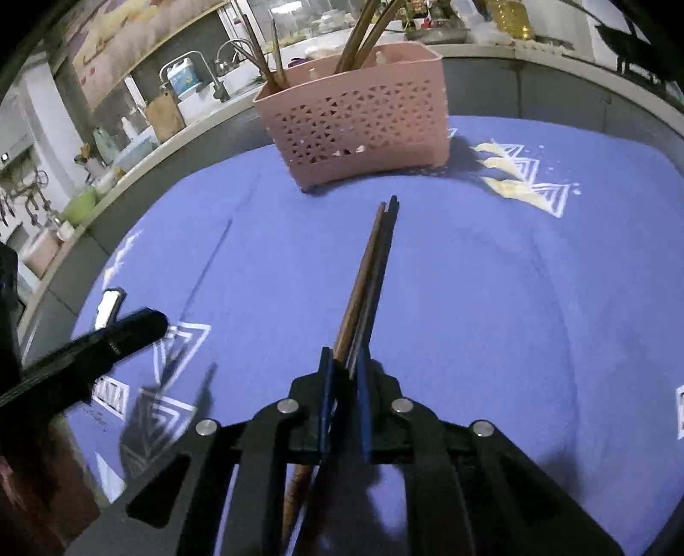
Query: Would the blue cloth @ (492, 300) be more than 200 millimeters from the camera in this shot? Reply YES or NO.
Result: NO
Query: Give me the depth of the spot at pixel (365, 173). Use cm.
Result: around 23.0 centimeters
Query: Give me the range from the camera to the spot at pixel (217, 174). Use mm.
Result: around 406 millimeters
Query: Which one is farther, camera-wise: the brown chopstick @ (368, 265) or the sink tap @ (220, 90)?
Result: the sink tap
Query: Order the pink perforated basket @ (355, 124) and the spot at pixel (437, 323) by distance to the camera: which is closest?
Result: the spot at pixel (437, 323)
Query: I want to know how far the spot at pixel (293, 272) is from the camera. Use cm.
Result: around 18.5 centimeters
